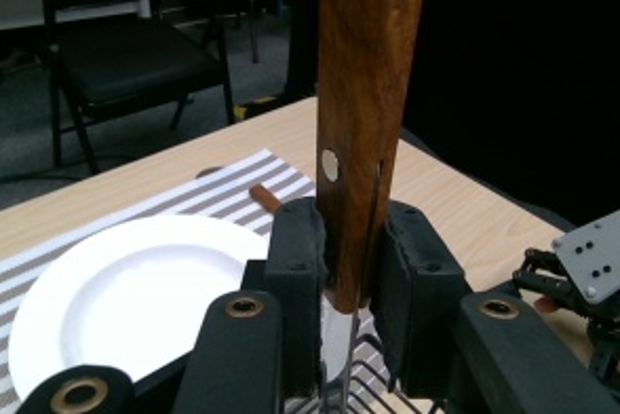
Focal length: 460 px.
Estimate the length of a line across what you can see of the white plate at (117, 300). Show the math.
Actual size ~ 20.1 cm
Opposite edges: (8, 361), (257, 236)
Apparent size = sqrt((257 - 8)**2 + (361 - 236)**2) = 279 px
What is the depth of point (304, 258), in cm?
8.0
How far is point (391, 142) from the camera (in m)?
0.08
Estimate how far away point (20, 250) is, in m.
0.41
